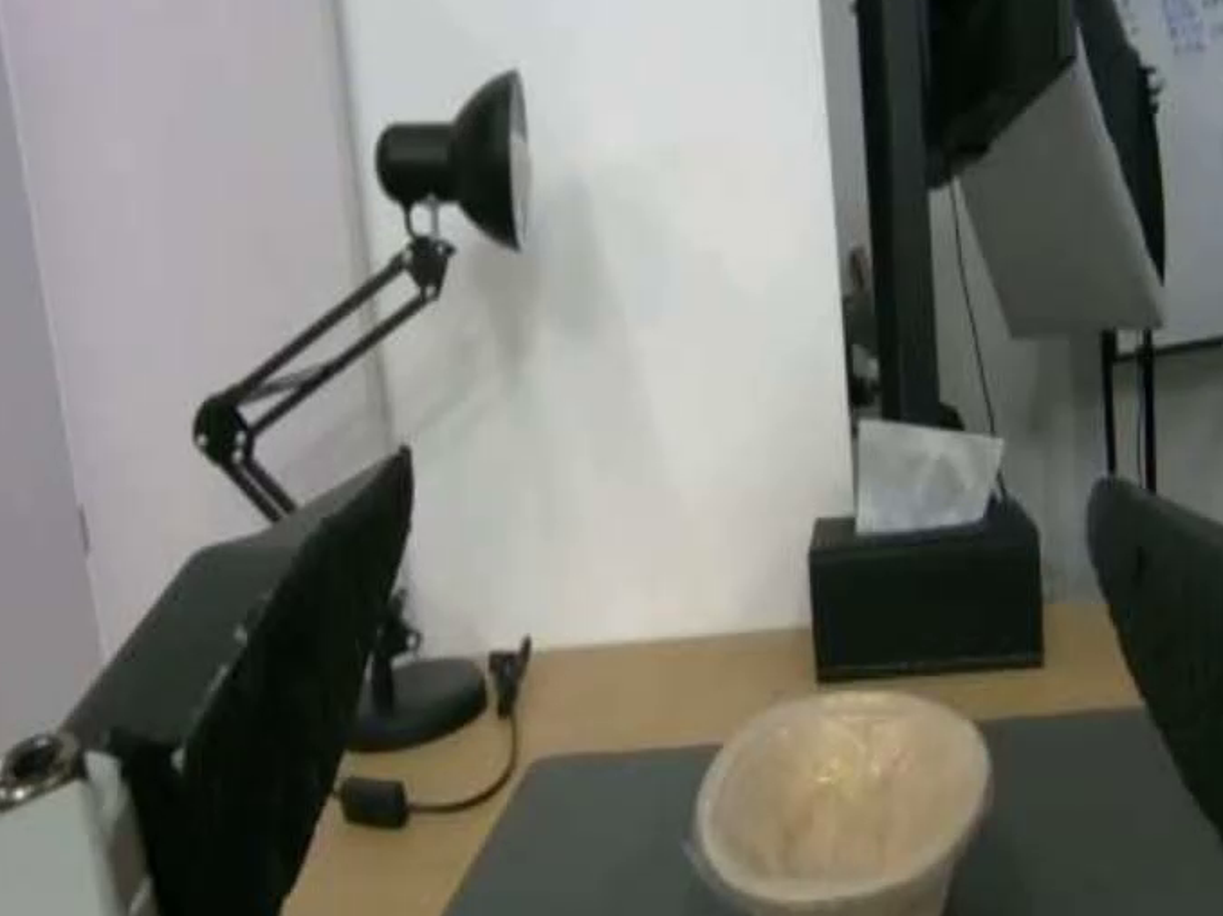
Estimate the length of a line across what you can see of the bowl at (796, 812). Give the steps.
Real span ≈ 14.4 cm
Endpoints: (705, 775), (952, 876)
Apparent span = √((952 - 705)² + (876 - 775)²) = 267 px
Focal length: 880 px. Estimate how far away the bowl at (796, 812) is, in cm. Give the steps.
Distance = focal length × real span / apparent span = 880 × 14.4 / 267 = 47.5 cm
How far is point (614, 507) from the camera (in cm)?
99.5
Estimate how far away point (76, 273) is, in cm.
104.3
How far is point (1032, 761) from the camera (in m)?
0.620
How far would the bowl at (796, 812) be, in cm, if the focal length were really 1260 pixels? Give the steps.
Distance = focal length × real span / apparent span = 1260 × 14.4 / 267 = 68.0 cm
